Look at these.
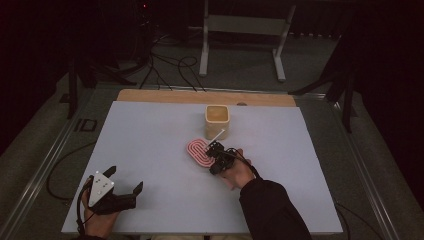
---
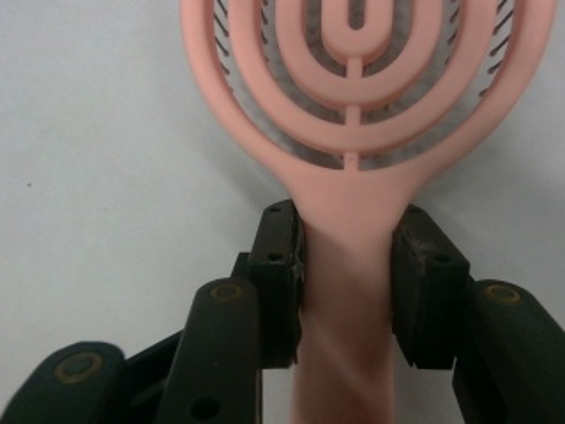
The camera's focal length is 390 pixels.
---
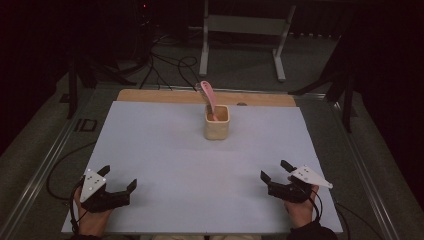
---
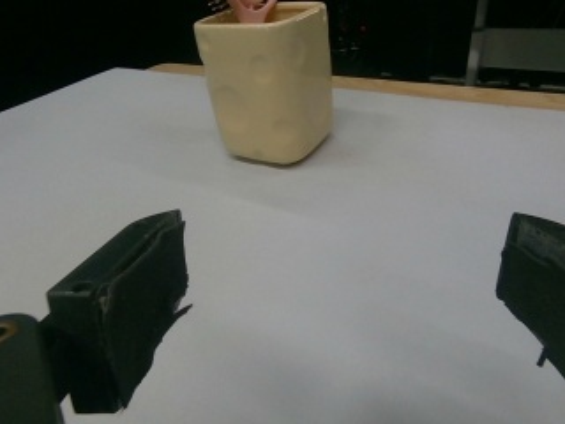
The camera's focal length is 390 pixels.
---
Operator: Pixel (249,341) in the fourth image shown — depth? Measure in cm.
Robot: 18.8 centimeters.
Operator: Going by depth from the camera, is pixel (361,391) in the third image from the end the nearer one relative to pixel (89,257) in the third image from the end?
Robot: Yep.
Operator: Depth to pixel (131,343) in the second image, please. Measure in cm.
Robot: 11.6 centimeters.
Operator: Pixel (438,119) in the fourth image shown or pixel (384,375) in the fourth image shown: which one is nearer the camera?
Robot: Pixel (384,375) in the fourth image shown.
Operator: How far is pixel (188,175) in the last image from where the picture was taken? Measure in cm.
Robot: 32.9 centimeters.
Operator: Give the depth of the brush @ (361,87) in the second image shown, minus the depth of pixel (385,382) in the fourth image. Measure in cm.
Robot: -9.3 centimeters.
